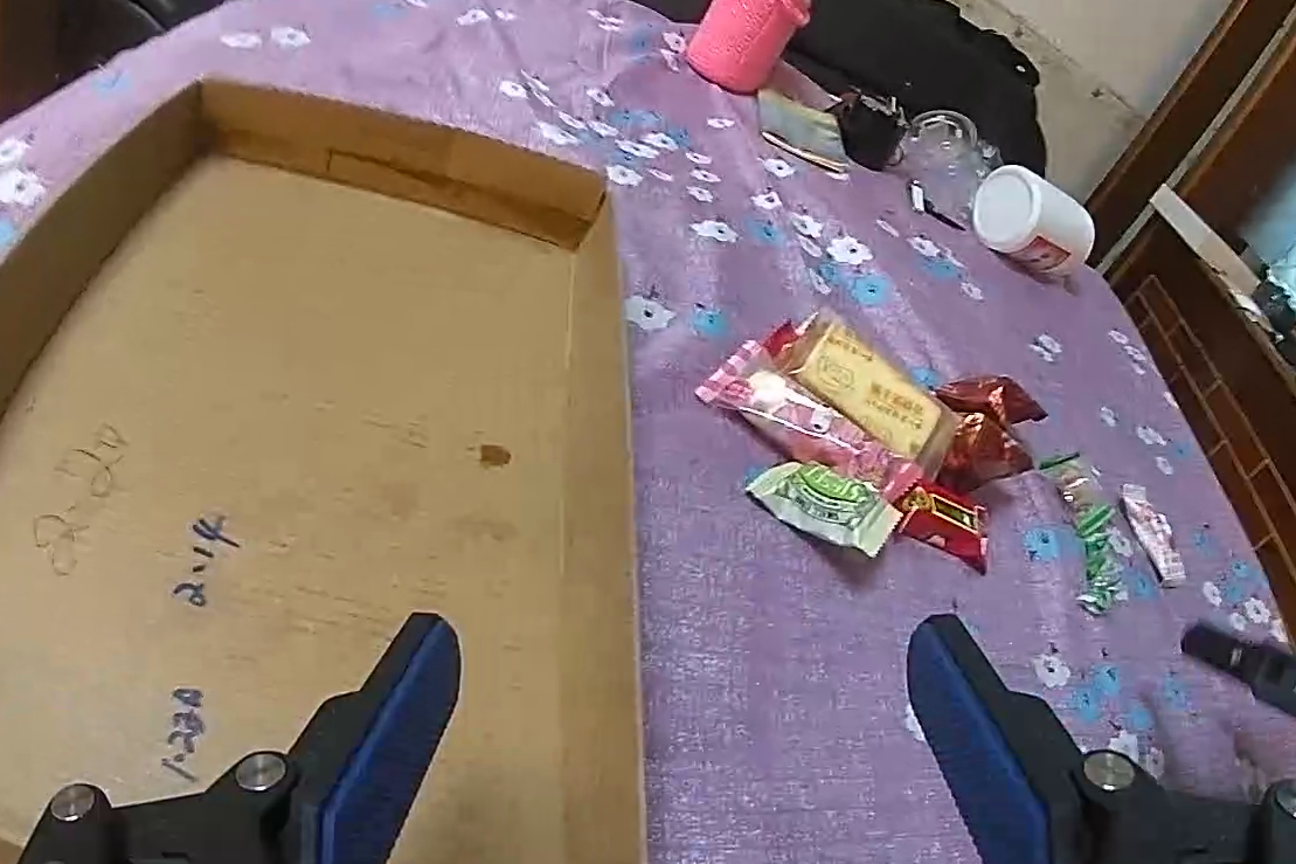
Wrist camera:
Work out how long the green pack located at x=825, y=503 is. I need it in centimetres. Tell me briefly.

It measures roughly 5.9 centimetres.

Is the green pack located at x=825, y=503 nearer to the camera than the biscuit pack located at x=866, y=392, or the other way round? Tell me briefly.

The green pack sits closer.

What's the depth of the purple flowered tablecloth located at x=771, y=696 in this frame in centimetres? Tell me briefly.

About 22.1 centimetres from the camera.

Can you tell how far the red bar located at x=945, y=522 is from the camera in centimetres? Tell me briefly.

The depth is 30.1 centimetres.

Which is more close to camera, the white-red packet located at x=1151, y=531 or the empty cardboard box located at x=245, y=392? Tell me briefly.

The empty cardboard box is nearer.

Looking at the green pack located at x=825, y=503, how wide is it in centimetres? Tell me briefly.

Close to 2.8 centimetres.

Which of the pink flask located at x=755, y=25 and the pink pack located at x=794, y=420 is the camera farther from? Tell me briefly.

The pink flask, it's more distant.

